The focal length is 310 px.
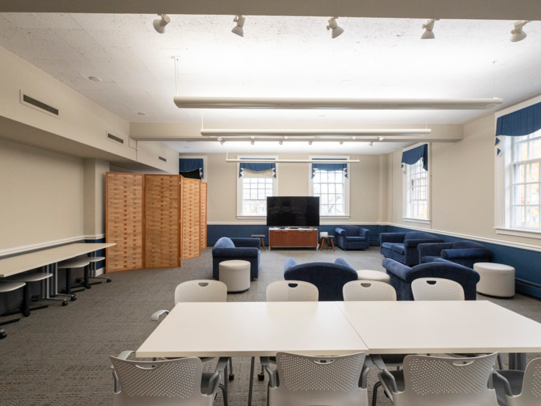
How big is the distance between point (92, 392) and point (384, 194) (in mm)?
9707

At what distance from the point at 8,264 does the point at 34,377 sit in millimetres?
1778

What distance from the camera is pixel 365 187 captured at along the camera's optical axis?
1046 cm

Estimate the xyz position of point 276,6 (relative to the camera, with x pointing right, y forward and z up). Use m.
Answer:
(0.04, 2.07, 1.34)

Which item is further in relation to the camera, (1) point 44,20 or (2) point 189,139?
(2) point 189,139

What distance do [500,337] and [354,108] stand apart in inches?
109

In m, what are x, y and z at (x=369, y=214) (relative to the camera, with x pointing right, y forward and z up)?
(3.44, 10.48, -0.38)

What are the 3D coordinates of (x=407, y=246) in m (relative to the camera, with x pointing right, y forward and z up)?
(2.97, 6.55, -0.94)

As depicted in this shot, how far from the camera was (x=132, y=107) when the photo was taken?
538 centimetres

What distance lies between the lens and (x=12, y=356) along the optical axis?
3.03 m

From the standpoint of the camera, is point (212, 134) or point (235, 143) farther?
point (235, 143)

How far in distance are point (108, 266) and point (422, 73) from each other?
21.7ft

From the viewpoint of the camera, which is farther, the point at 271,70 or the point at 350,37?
the point at 271,70

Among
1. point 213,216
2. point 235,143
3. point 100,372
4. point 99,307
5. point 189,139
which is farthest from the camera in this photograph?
point 213,216

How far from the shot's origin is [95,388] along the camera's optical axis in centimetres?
250

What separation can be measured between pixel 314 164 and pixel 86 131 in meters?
6.89

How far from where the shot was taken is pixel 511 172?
5.23 m

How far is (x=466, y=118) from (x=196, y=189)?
22.7ft

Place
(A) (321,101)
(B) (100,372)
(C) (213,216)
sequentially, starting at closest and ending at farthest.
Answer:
(B) (100,372) → (A) (321,101) → (C) (213,216)

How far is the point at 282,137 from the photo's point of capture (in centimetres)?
611

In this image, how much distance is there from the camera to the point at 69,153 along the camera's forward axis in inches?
222

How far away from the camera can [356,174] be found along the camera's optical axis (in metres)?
10.4

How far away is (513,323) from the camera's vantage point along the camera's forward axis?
1980 mm
